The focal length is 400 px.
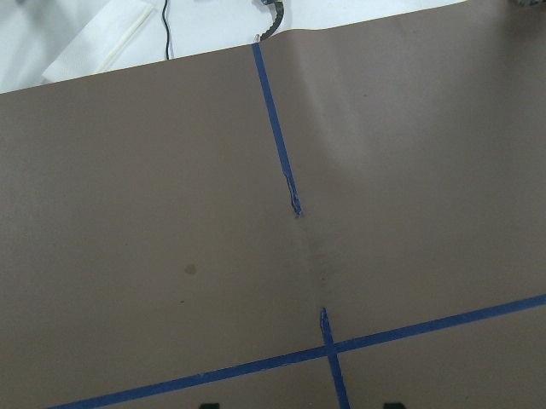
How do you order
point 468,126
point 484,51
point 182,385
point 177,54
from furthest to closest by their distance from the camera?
point 177,54 > point 484,51 > point 468,126 > point 182,385

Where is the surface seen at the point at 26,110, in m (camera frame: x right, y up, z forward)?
(-0.326, 0.128, 0.522)

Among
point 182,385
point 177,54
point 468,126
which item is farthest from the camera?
point 177,54

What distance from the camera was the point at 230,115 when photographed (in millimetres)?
507

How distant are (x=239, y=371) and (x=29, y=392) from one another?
0.218m

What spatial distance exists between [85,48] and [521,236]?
709 mm

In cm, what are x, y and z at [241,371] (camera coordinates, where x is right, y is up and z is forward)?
(-3.3, -16.9, 40.7)

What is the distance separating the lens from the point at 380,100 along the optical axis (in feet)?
1.660

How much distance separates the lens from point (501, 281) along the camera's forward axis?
42.5 cm

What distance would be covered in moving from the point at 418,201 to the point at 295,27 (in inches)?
15.16

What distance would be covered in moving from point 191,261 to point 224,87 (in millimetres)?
233

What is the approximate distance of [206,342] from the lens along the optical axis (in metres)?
0.417

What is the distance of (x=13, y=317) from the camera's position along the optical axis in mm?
434

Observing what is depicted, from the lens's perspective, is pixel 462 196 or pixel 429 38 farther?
pixel 429 38

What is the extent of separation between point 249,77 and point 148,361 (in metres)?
0.364

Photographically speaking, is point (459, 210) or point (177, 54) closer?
point (459, 210)

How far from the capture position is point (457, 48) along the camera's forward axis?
0.526m

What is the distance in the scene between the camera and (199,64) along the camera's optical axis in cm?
53.5

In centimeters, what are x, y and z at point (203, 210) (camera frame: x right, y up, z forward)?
(-8.2, -0.4, 46.6)

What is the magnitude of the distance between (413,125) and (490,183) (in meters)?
0.113

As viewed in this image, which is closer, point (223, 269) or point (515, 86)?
point (223, 269)

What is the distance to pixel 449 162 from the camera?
1.553 feet

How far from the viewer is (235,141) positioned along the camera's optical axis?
0.495 m
